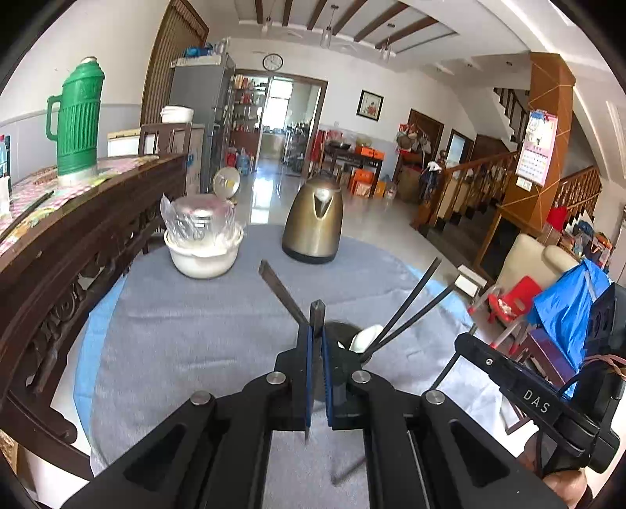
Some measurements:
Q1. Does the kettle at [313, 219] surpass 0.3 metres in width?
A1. Nope.

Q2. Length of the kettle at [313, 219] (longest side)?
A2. It comes to about 0.241 metres.

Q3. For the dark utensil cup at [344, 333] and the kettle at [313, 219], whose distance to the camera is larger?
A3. It's the kettle.

